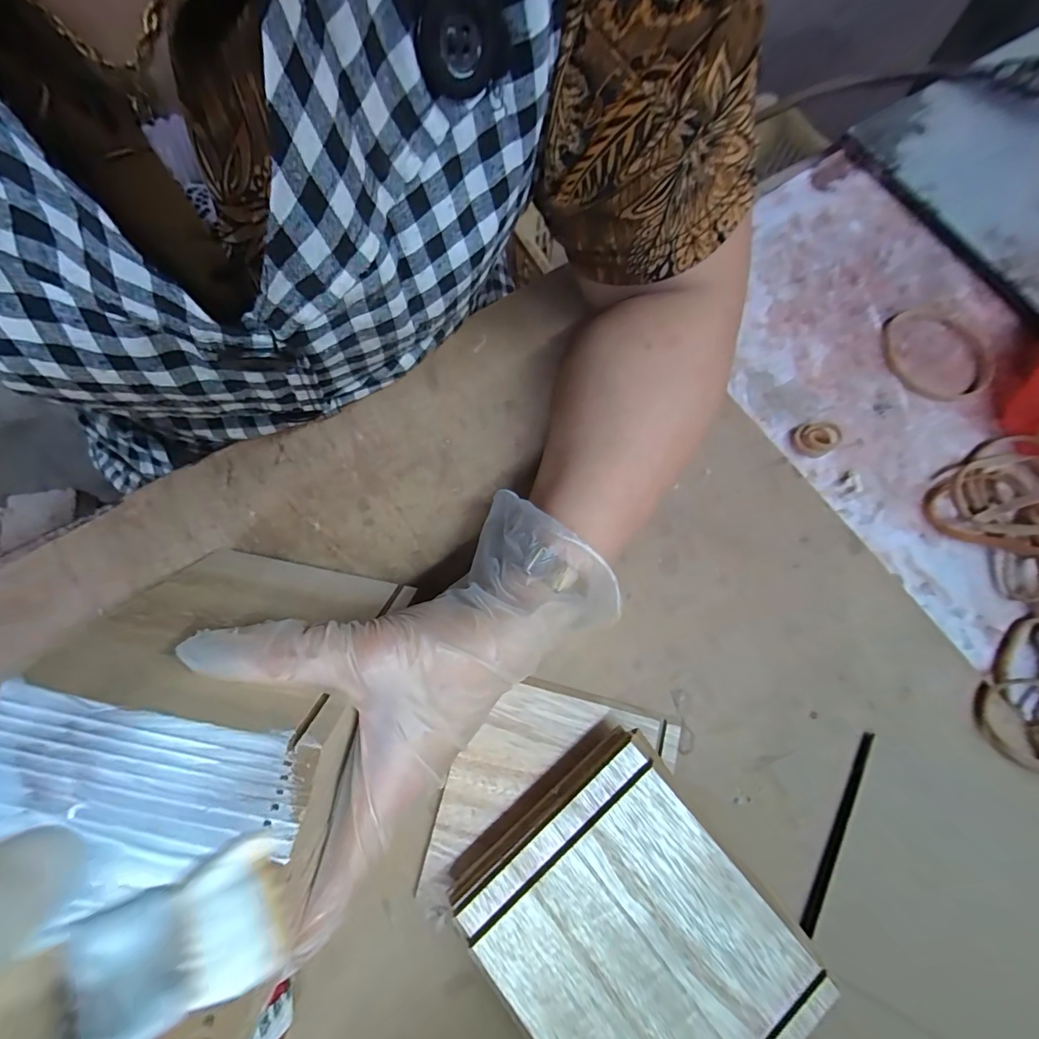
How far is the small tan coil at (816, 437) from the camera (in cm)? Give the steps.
Edge pixels: (789, 439), (842, 439)
Actual size ≈ 3.2 cm
Size in pixels = 842 - 789 = 53 px
Focal length ≈ 450 px
Distance from the camera = focal length × actual size / size in pixels = 450 × 3.2 / 53 = 27.2 cm
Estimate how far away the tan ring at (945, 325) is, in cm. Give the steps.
Edge pixels: (882, 356), (990, 356)
Actual size ≈ 6.9 cm
Size in pixels = 990 - 882 = 108 px
Distance from the camera = focal length × actual size / size in pixels = 450 × 6.9 / 108 = 28.8 cm
